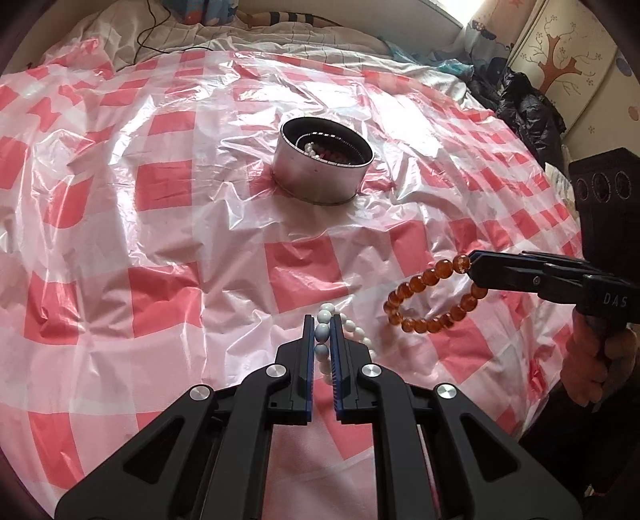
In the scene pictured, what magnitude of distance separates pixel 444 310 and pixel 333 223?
130mm

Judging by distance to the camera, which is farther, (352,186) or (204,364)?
(352,186)

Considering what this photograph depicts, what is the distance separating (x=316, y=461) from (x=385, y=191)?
0.857 feet

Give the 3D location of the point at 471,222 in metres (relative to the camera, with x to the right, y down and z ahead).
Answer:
(0.203, -0.051, 0.280)

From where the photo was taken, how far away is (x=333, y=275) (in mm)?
196

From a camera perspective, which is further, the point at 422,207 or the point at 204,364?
the point at 422,207

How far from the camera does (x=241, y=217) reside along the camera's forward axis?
0.639 feet

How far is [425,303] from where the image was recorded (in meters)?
0.203

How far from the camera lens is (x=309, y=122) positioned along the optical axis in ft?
0.806

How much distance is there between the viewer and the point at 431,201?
0.274 metres

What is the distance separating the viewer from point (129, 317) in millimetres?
133

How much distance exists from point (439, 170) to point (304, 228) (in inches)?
9.76

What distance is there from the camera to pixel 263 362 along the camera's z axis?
5.61 inches

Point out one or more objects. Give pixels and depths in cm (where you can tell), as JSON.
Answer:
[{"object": "white bead bracelet", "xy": [322, 332]}, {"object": "thin black cable", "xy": [147, 36]}, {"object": "amber bracelet", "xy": [430, 298]}, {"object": "round metal tin", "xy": [320, 176], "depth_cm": 20.8}, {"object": "red-and-white checked plastic sheet", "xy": [159, 248], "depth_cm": 16.1}]

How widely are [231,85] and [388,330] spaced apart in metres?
0.432

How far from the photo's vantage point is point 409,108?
460 mm

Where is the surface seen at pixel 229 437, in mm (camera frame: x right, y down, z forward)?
(-23, 45, 48)

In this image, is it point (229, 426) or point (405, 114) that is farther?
point (405, 114)
